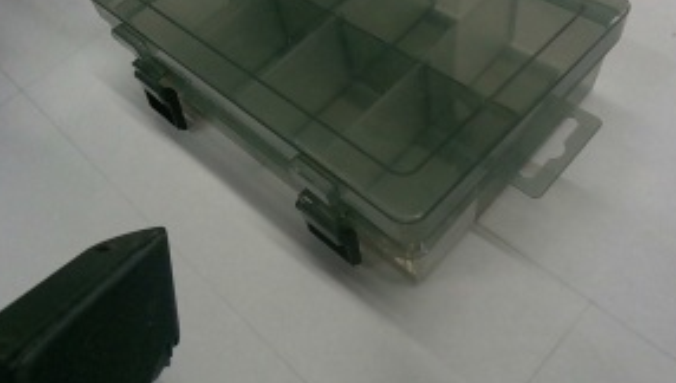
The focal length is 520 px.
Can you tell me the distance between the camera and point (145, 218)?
0.805ft

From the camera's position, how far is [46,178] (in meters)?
0.271

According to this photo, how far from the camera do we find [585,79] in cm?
20.7

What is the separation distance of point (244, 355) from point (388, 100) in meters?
0.114

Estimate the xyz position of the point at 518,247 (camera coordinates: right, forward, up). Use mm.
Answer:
(72, 199, -22)

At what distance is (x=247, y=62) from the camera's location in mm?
269

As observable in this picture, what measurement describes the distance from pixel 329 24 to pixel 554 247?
0.433ft

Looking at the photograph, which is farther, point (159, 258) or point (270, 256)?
point (270, 256)

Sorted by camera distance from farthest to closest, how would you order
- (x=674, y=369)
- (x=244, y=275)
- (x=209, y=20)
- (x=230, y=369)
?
(x=209, y=20), (x=244, y=275), (x=230, y=369), (x=674, y=369)

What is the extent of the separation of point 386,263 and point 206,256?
3.12 inches

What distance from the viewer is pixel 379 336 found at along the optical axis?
193 mm

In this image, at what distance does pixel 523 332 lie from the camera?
18.2 centimetres

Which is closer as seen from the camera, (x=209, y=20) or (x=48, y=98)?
(x=209, y=20)

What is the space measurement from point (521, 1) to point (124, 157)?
0.205m

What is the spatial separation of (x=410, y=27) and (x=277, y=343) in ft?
0.562

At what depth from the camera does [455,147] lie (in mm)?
171

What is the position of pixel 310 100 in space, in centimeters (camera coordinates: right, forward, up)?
(-1.2, 24.3, 4.2)

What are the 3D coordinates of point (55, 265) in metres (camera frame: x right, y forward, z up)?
(-0.128, 0.242, -0.034)

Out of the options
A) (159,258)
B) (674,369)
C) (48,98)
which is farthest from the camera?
(48,98)

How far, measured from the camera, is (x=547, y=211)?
0.672 ft

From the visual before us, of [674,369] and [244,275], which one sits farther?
[244,275]

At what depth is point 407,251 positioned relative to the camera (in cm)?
16.6

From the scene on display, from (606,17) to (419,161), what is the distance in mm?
99
